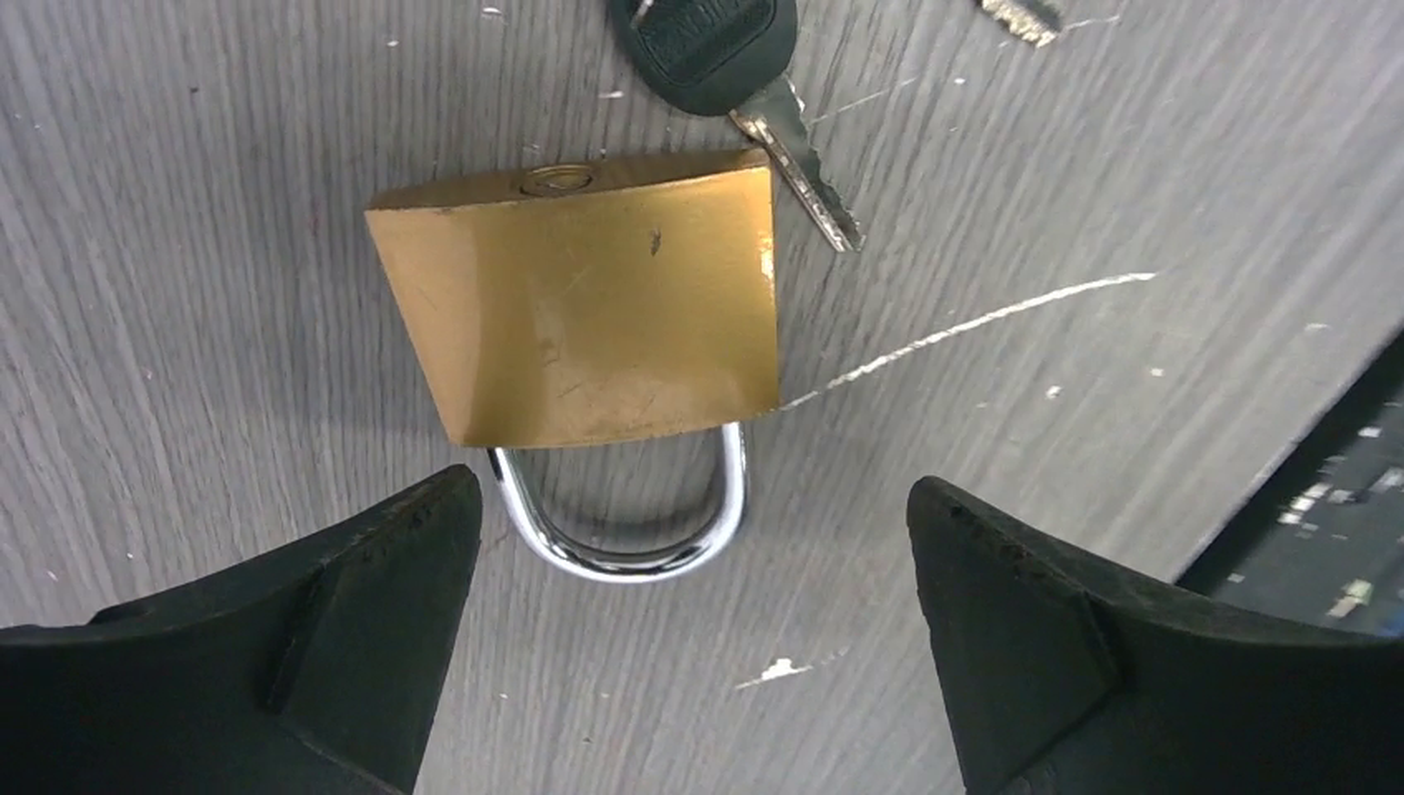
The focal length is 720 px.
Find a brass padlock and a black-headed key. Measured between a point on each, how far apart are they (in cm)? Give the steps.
Brass padlock: at (580, 308), depth ≈ 12.1 cm
Black-headed key: at (712, 43), depth ≈ 10.8 cm
Gap across the image ≈ 4.4 cm
Depth gap = 12.1 - 10.8 = 1.3 cm
Total distance = √(gap across the image² + depth gap²) = √(4.4² + 1.3²) = 4.6 cm
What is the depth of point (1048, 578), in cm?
8.9
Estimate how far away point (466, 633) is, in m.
0.197
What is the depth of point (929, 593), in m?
0.135
